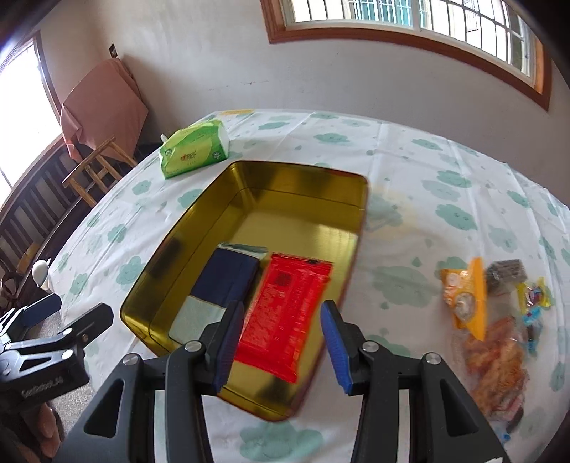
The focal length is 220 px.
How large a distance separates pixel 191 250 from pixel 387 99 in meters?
1.118

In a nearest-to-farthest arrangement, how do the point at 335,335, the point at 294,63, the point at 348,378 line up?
the point at 348,378 < the point at 335,335 < the point at 294,63

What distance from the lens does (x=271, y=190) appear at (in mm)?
280

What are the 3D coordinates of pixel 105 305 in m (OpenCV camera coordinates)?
(-0.127, 0.043, 0.116)

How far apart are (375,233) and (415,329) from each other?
0.370 feet

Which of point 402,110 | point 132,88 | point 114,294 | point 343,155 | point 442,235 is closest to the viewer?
point 442,235

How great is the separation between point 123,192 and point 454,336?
62.1 centimetres

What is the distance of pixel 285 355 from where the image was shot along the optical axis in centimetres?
15.5

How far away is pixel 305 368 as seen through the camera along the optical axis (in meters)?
0.158

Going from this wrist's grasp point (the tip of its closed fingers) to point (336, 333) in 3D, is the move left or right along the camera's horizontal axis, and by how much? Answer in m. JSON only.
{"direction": "right", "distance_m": 0.023}

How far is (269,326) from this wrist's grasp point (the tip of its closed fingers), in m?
0.052

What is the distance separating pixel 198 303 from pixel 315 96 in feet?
3.974

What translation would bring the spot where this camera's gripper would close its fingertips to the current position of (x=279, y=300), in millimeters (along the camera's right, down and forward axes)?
(-2, 10, 55)

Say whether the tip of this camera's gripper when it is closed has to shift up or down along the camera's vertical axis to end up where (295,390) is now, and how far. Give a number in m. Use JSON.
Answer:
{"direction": "down", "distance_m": 0.079}

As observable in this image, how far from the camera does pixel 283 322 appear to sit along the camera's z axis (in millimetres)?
172

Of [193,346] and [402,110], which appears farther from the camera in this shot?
[402,110]

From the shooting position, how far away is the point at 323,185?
24.2 cm

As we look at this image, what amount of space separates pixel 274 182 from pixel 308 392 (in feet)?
0.773

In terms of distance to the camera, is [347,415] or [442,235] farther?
[442,235]

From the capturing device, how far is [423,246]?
0.678 feet

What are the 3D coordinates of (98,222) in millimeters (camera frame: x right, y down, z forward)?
(-398, -51, 354)

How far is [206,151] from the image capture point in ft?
1.155

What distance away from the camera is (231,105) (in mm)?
1265

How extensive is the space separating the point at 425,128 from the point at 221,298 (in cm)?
118.4

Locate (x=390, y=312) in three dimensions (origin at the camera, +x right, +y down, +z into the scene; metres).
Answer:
(0.100, 0.060, 0.174)

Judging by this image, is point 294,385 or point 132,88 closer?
point 294,385

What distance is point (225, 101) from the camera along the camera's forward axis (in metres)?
1.249
